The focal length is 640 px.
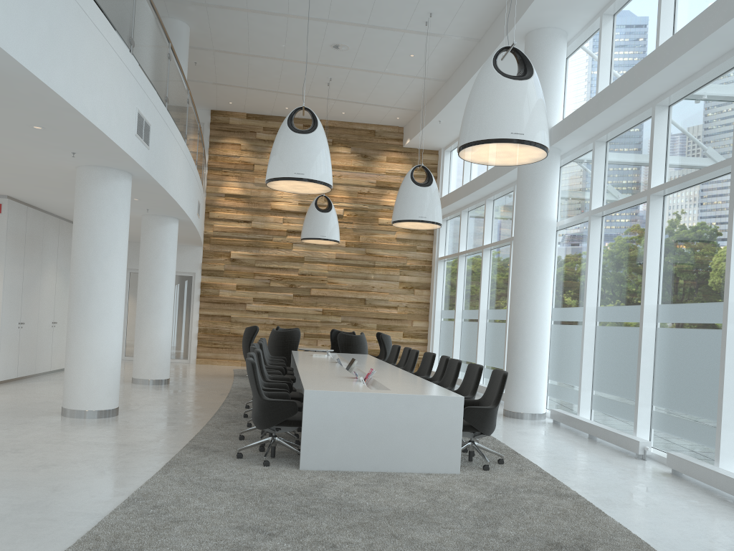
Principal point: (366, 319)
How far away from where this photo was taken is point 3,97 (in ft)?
17.6

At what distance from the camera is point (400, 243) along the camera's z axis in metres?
17.3

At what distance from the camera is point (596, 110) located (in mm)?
8439

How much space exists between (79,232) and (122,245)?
1.68 ft

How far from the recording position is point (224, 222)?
16.8m

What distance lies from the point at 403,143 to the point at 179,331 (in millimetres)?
7815

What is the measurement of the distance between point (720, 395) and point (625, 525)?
226cm

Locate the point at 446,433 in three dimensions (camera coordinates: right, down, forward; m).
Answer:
(0.75, 1.07, 5.95)

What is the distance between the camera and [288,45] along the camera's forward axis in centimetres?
1248

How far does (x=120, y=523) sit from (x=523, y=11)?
9036 millimetres

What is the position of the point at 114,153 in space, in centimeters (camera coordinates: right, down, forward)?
(-282, -186, 710)

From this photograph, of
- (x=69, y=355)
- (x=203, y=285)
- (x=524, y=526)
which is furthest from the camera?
(x=203, y=285)

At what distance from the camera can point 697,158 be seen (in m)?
7.06

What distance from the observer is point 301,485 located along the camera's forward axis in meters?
5.25

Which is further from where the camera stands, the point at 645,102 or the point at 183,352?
the point at 183,352

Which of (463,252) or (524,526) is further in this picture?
(463,252)

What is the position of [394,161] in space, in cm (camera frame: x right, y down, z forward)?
(75, -429, 1724)

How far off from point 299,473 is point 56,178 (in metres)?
5.82

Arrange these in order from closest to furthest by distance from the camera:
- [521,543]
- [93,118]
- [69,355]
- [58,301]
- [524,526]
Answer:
1. [521,543]
2. [524,526]
3. [93,118]
4. [69,355]
5. [58,301]

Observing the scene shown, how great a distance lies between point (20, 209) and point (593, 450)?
9.82 meters

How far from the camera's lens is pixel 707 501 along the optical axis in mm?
5551

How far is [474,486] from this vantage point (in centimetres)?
556

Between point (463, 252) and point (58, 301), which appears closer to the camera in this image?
point (58, 301)
